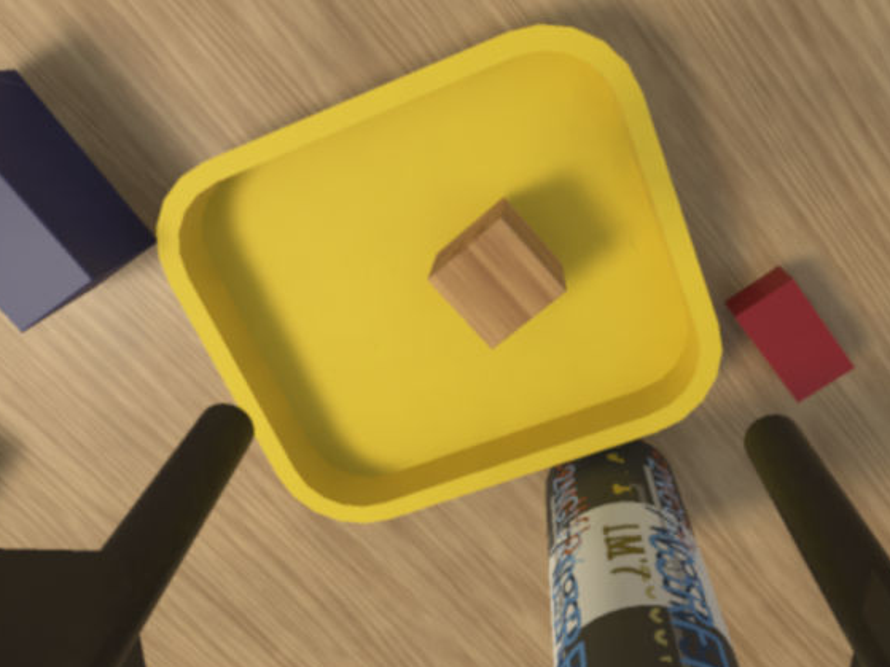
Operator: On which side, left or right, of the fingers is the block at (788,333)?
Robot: Right
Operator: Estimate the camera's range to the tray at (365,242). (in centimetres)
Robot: 28.7 cm
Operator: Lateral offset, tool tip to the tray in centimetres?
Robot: 5.0 cm left
